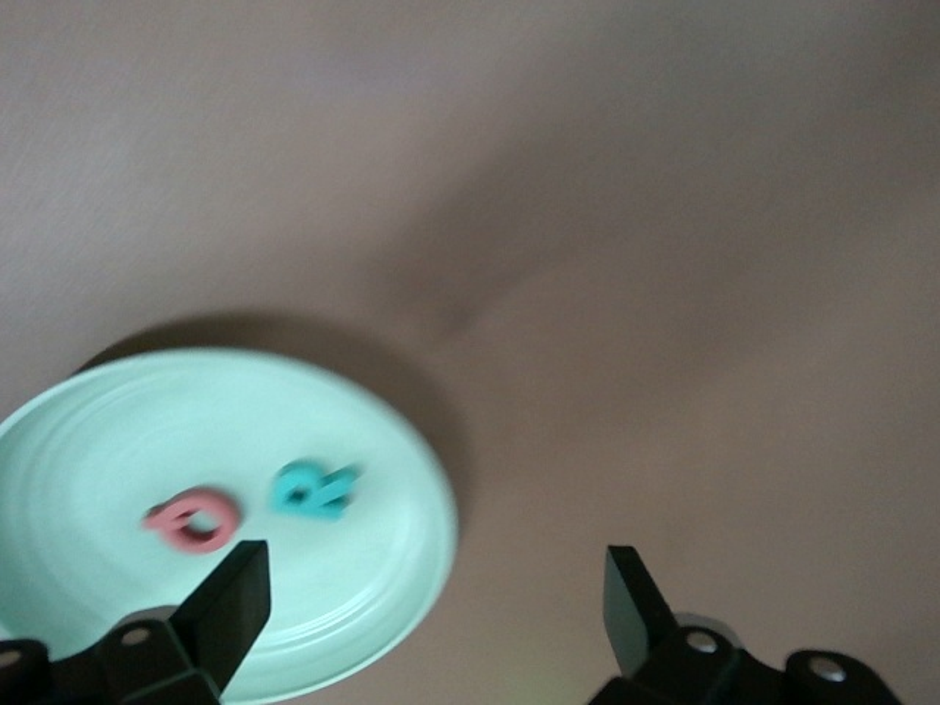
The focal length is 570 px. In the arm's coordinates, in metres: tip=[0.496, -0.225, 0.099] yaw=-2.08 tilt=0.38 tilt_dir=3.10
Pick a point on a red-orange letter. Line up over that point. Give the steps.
Red-orange letter: pixel (193, 520)
Going straight down, the gripper lands at: (409, 401)
Error right in the picture ≈ -0.101 m
Error up in the picture ≈ -0.046 m
Picture right, in the arm's axes = (cos(yaw), sin(yaw)) = (cos(-2.08), sin(-2.08)) = (-0.487, -0.873)
Picture up, in the arm's axes = (-sin(yaw), cos(yaw)) = (0.873, -0.487)
Move = error right * picture right + error up * picture up = -0.101 * (-0.487, -0.873) + (-0.046) * (0.873, -0.487) = (0.009, 0.111) m
Goal = tip + move = (0.496, -0.225) + (0.009, 0.111) = (0.505, -0.114) m
Distance to move = sqrt(0.009^2 + 0.111^2) = 0.111 m
Lined up before the move (within 0.02 m)? 0.111 >= 0.02, so no
